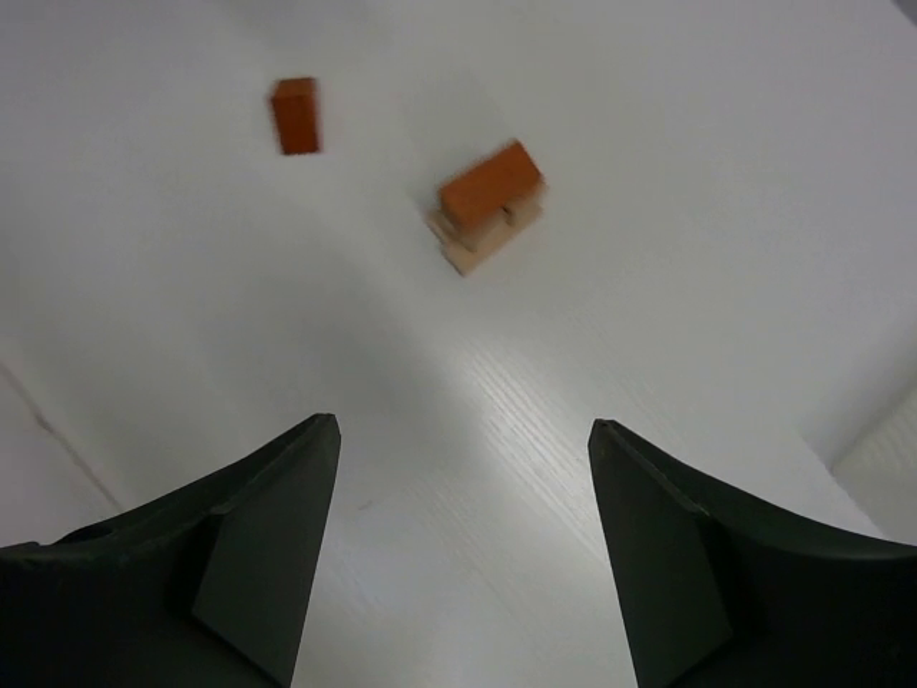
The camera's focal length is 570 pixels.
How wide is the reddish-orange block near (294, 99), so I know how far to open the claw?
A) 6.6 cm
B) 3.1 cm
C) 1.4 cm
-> B
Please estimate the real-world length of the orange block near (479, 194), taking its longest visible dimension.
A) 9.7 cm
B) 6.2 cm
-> B
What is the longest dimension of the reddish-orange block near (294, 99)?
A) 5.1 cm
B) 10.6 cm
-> A
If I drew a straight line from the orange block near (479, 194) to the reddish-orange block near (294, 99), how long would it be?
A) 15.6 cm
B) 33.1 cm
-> A
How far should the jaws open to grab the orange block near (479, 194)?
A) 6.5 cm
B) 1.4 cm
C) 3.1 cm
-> C
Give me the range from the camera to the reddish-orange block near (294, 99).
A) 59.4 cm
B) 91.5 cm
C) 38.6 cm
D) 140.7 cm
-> C
